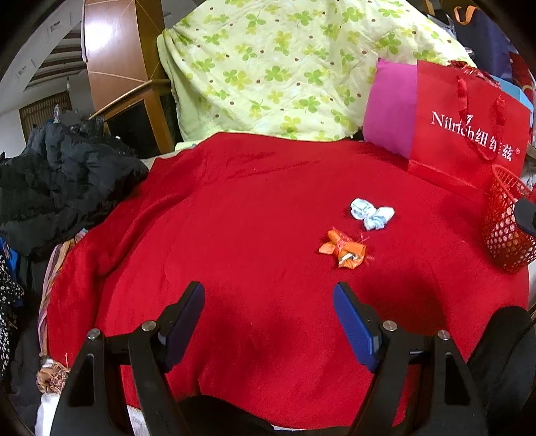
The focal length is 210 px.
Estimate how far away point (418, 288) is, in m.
0.227
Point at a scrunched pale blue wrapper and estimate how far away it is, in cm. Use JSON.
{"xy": [371, 212], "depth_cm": 33.2}
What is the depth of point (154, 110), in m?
0.740
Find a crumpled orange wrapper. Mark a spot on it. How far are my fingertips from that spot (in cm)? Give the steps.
Where the fingertips would meet: at (267, 283), depth ≈ 13.1 cm
Crumpled orange wrapper: at (343, 250), depth ≈ 29.1 cm
Ahead = object depth − fingertip depth = 29.1 − 13.1 = 16.0 cm
Right of the fingertips ≈ 11.4 cm
Down from the fingertips ≈ -0.5 cm
Distance = √(ahead² + right² + down²) = √(16.0² + 11.4² + (-0.5)²) = 19.7 cm
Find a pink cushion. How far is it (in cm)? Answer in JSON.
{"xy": [389, 111], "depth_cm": 51.7}
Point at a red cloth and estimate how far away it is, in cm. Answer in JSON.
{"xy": [235, 218], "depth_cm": 42.9}
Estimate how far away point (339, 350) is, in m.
0.203
